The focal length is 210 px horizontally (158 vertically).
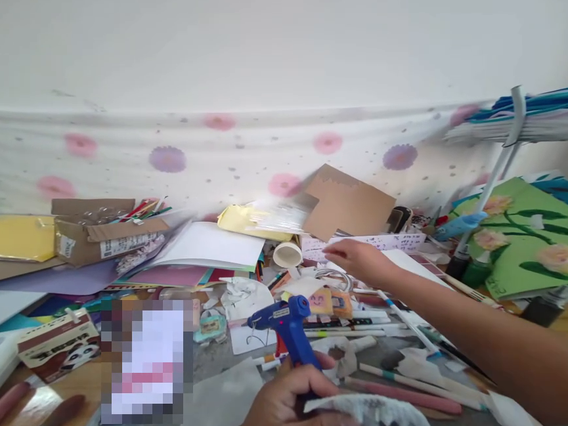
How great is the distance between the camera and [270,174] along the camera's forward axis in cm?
55.8

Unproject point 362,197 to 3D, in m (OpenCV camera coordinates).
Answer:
(0.211, -0.056, 0.557)

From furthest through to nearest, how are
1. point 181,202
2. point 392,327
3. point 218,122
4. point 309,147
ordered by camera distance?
point 181,202 > point 309,147 > point 218,122 > point 392,327

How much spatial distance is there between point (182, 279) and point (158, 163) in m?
0.387

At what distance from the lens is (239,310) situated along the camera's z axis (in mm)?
363

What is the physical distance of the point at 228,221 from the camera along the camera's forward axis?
0.502 m

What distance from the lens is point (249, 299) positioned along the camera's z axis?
388mm

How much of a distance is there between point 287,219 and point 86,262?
44.6 cm

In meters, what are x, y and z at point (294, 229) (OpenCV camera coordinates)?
(0.024, 0.052, 0.496)

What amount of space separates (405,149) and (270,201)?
0.413 m

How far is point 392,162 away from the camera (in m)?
0.559

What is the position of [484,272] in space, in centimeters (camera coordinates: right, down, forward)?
(40.8, 16.2, 43.4)

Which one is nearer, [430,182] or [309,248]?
[309,248]

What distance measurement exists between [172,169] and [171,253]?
294 mm

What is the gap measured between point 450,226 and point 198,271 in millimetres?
603

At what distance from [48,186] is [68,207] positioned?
0.194 meters

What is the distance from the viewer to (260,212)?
1.719ft

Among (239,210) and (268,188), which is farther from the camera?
(268,188)

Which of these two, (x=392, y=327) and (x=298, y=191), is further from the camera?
(x=298, y=191)

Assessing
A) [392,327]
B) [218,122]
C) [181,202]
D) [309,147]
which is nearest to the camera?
[392,327]

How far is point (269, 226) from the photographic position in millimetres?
484

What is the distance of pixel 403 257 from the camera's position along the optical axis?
47.8cm

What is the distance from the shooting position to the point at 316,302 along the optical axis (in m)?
0.354
